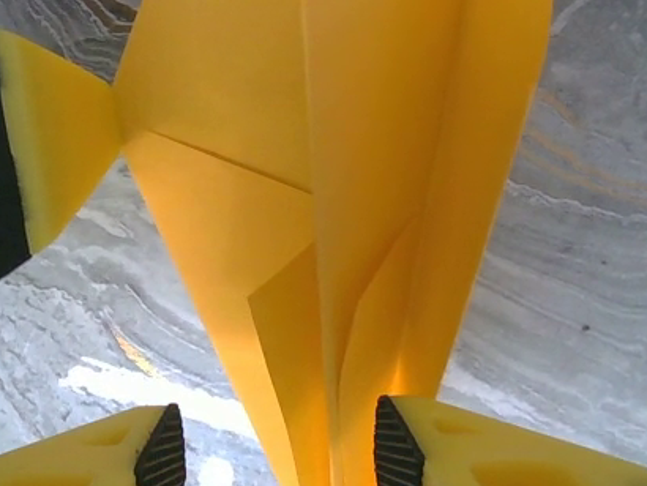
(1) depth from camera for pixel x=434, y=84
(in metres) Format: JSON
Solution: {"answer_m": 0.122}
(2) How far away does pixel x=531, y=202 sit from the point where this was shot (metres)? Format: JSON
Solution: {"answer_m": 0.132}
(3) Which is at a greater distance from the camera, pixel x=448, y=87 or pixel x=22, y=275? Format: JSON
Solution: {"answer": "pixel x=22, y=275"}
